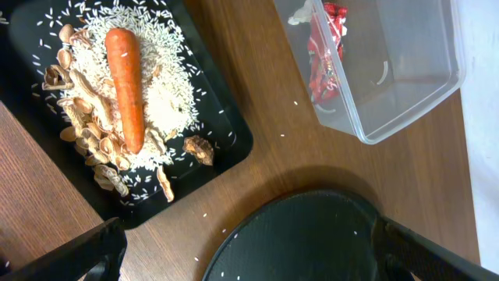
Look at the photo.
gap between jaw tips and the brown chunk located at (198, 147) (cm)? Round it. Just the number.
22
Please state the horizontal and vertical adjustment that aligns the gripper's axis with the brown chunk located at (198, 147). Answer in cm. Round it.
left: 6 / down: 7
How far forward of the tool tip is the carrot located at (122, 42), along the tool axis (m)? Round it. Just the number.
0.20
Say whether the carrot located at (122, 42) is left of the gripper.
yes
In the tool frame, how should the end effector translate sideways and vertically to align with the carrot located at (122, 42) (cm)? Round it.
left: 13 / up: 5
